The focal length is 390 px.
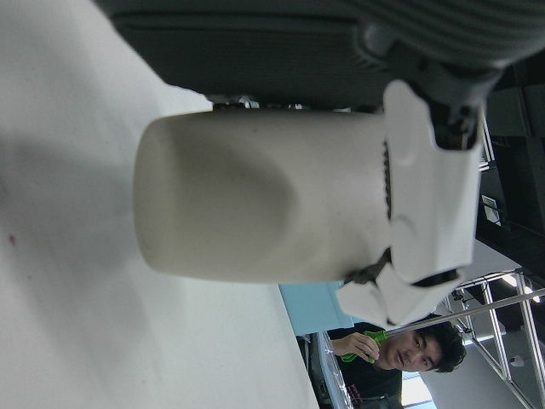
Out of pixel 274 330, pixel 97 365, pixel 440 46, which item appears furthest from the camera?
pixel 274 330

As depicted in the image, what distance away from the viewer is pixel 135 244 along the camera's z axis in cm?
20.1

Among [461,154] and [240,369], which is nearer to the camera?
[461,154]

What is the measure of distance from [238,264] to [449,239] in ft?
0.190

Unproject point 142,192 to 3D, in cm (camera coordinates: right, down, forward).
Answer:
(-4.1, -0.3, 12.4)

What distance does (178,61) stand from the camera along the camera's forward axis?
3.42 inches

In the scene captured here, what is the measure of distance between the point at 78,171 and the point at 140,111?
0.333 ft

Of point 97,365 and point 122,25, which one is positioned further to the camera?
point 97,365

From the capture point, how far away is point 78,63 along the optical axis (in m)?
0.199

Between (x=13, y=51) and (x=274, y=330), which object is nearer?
(x=13, y=51)

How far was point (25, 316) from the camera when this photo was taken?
121 mm

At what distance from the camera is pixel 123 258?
0.611 feet

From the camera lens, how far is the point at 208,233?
0.369 feet

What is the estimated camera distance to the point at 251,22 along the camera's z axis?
7.3 cm

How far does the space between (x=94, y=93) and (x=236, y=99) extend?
10.8 cm

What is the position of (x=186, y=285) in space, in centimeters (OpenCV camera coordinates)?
(-5.6, 5.3, 25.0)

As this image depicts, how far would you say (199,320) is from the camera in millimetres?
255

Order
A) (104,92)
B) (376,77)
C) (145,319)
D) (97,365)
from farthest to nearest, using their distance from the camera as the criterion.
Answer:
(104,92), (145,319), (97,365), (376,77)

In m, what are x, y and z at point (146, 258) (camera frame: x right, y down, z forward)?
(-0.041, 0.018, 0.128)

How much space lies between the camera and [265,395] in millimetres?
350

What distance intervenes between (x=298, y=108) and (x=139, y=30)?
6.3cm

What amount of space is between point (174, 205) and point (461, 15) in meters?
0.083
